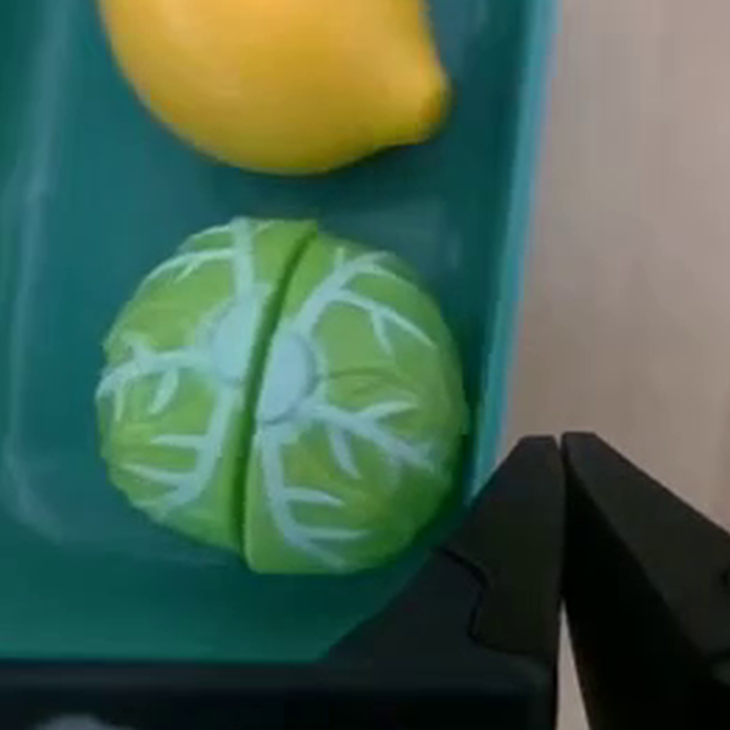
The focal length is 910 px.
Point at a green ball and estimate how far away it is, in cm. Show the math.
Pixel: (280, 385)
Edge pixels: (120, 311), (452, 477)
Size in pixels = sqrt((452 - 120)^2 + (477 - 311)^2) = 371 px
True size: about 5.1 cm
Depth = focal length * true size / size in pixels = 910 * 5.1 / 371 = 12.5 cm
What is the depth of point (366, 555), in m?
0.12
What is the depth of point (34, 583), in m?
0.14
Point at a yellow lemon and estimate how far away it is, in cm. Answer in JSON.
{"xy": [260, 1], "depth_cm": 12.1}
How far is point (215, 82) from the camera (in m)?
0.12
